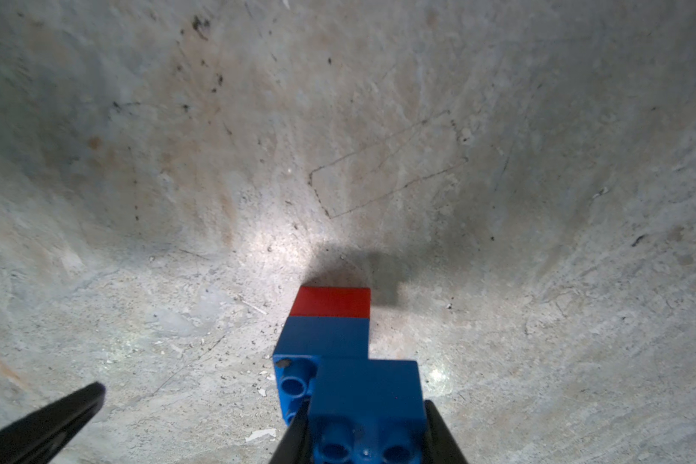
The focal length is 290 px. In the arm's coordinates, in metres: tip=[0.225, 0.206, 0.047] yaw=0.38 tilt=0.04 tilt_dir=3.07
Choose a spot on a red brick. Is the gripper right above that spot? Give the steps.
Red brick: at (333, 302)
Spot straight below the gripper: (362, 416)
Offset right in the image ≈ -0.014 m
Offset up in the image ≈ 0.017 m
Image right, in the arm's axes = (cos(yaw), sin(yaw)) = (cos(0.38), sin(0.38)) = (0.929, 0.371)
Image up, in the arm's axes = (-sin(yaw), cos(yaw)) = (-0.371, 0.929)
Move = offset right × image right + offset up × image up = -0.014 × (0.929, 0.371) + 0.017 × (-0.371, 0.929) = (-0.019, 0.011) m
New position = tip + move = (0.225, 0.206) + (-0.019, 0.011) = (0.206, 0.217) m
Length of the move = √((-0.019)² + 0.011²) = 0.022 m
Lined up (within 0.02 m)? 0.022 ≥ 0.02, so no
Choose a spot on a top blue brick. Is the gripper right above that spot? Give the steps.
Top blue brick: at (367, 394)
Spot straight below the gripper: (362, 416)
Offset right in the image ≈ 0.001 m
Offset up in the image ≈ 0.015 m
Image right, in the arm's axes = (cos(yaw), sin(yaw)) = (cos(0.38), sin(0.38)) = (0.929, 0.371)
Image up, in the arm's axes = (-sin(yaw), cos(yaw)) = (-0.371, 0.929)
Move = offset right × image right + offset up × image up = 0.001 × (0.929, 0.371) + 0.015 × (-0.371, 0.929) = (-0.005, 0.014) m
New position = tip + move = (0.225, 0.206) + (-0.005, 0.014) = (0.220, 0.220) m
Length of the move = √((-0.005)² + 0.014²) = 0.015 m
Lined up (within 0.02 m)? 0.015 < 0.02, so yes
